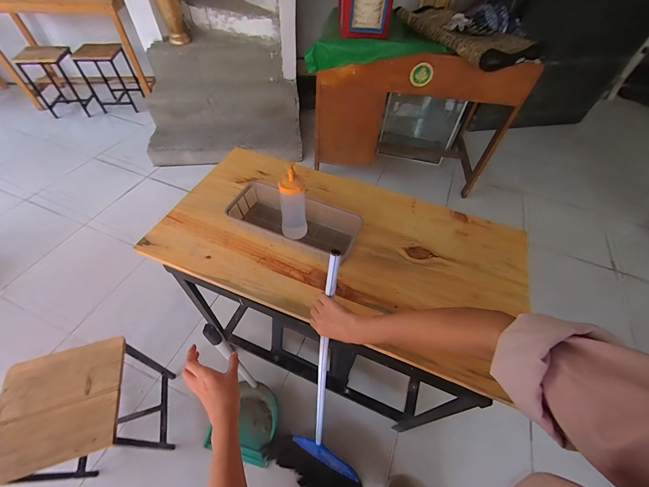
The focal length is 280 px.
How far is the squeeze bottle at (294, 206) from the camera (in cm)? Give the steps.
Endpoints: (290, 165), (296, 239)
True size: about 18.4 cm
Size in pixels = sqrt((296 - 290)^2 + (239 - 165)^2) = 74 px
Distance = focal length * true size / size in pixels = 280 * 18.4 / 74 = 69.6 cm
